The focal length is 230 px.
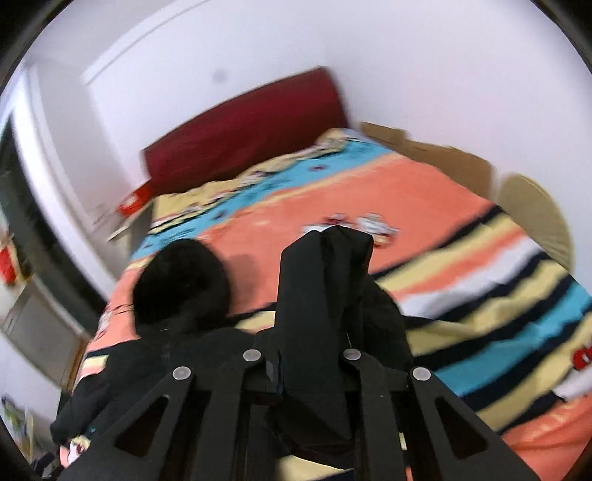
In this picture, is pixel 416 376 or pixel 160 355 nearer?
pixel 416 376

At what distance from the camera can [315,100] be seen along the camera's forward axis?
1.215 metres

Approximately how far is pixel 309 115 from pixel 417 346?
1.404m

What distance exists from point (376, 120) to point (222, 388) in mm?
1235

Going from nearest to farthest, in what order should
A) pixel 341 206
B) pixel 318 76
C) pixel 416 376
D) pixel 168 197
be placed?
1. pixel 416 376
2. pixel 341 206
3. pixel 318 76
4. pixel 168 197

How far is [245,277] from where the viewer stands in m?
0.586

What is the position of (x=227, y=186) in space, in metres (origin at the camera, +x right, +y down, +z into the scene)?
(-0.457, -0.403, 1.316)

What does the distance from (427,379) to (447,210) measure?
1.734 ft

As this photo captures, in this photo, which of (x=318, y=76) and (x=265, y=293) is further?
(x=318, y=76)

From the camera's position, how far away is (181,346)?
399mm

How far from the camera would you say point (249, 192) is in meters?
1.086

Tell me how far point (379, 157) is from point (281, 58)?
40.79 inches

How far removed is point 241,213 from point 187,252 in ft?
1.502

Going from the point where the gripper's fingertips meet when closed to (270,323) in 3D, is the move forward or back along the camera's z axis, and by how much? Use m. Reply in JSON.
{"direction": "forward", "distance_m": 0.296}

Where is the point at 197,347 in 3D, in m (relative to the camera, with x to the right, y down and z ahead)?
(-0.206, 0.188, 0.390)

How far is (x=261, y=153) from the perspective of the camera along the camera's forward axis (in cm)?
135.3

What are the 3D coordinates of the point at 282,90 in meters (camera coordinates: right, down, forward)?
(-0.119, -1.017, 1.169)

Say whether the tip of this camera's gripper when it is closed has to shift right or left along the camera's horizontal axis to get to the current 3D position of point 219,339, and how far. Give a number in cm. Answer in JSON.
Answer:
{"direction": "left", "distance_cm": 15.8}

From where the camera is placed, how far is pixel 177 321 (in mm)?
436

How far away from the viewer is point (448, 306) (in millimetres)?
299

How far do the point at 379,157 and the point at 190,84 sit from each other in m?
1.366

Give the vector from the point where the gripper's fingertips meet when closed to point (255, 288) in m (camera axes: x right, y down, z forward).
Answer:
(-0.112, 0.051, 0.409)

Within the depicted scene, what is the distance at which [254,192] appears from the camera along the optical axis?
1.059 metres

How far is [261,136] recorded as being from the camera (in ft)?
4.251

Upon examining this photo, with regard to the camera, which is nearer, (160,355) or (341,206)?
(160,355)

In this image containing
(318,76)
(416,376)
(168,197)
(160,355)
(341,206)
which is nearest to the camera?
(416,376)

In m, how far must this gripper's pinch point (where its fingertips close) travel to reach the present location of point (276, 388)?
0.064
